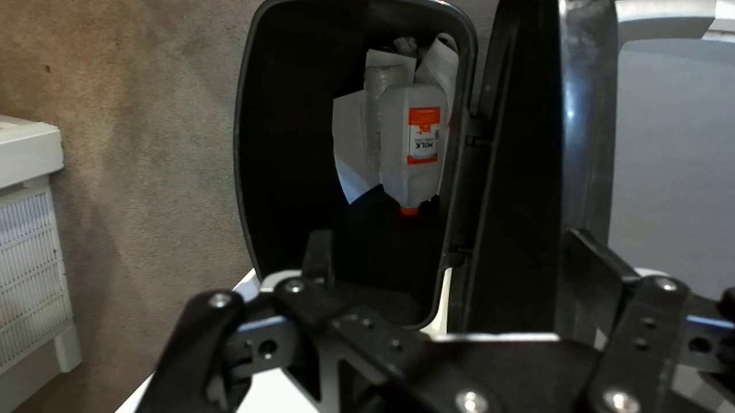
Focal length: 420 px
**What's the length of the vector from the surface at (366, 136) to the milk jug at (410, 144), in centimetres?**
Roughly 16.3 cm.

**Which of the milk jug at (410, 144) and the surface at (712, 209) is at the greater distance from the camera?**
The milk jug at (410, 144) is more distant.

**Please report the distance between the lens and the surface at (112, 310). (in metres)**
1.469 m, roughly.

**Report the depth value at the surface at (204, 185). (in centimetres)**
Roughly 121.0 cm from the viewpoint.

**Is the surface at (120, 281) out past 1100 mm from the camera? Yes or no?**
Yes

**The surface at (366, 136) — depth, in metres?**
0.895 m, roughly.

